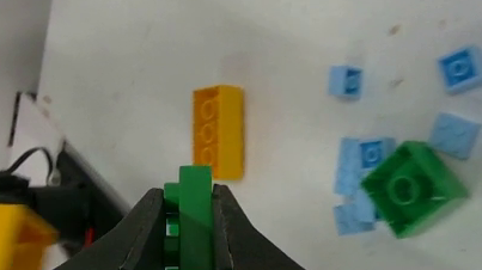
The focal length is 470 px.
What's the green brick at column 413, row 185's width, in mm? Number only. 34
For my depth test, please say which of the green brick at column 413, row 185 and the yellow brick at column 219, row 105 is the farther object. yellow brick
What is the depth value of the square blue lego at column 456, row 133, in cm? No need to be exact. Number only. 20
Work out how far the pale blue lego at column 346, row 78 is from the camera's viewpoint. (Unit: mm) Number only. 245
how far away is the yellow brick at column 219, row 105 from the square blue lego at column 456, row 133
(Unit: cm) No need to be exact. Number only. 15
